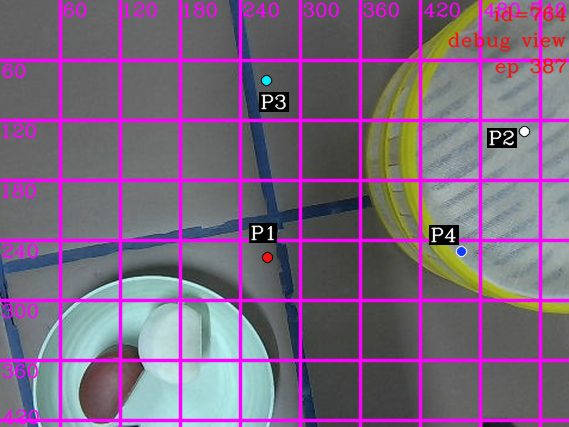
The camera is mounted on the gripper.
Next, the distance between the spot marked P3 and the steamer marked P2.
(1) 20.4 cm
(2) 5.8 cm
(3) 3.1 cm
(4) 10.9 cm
(1)
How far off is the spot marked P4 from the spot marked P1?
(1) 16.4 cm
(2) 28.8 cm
(1)
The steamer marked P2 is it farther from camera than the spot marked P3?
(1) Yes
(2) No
(2)
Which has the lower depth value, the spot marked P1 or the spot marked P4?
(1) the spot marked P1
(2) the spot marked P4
(2)
